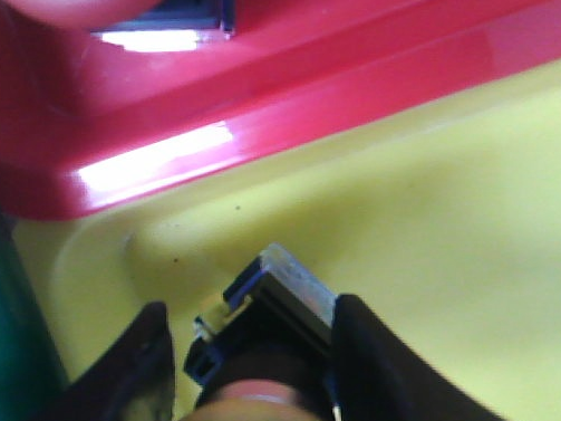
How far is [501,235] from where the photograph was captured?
17.9 centimetres

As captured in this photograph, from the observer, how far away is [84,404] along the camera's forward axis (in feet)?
0.251

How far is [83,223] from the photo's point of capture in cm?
15.7

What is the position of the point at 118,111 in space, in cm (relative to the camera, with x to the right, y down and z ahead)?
(-4.8, -3.0, 16.0)

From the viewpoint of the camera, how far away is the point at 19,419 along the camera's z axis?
4.40 inches

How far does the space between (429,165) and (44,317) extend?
11.9 cm

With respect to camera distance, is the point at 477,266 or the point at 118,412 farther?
the point at 477,266

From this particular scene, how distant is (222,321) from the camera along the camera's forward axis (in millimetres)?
122

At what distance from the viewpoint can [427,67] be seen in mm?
137

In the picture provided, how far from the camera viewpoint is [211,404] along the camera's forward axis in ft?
0.277

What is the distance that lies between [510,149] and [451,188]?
0.021m

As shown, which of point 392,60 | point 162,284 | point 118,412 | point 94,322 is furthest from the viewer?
point 162,284

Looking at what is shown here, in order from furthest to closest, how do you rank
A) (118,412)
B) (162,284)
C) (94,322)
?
(162,284) → (94,322) → (118,412)

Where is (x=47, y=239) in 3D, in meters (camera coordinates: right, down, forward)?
(-0.065, 0.008, 0.149)

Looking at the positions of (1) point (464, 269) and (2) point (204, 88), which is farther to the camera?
(1) point (464, 269)

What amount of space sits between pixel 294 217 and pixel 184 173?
4.8cm

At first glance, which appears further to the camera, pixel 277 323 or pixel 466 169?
pixel 466 169

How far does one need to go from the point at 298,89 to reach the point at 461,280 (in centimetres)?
8.8

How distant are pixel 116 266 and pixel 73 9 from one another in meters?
0.101

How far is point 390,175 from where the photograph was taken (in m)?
0.175

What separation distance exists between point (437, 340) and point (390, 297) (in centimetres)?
2.1

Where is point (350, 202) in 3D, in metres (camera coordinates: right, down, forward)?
(0.022, -0.003, 0.176)

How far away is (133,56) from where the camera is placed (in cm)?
16.1
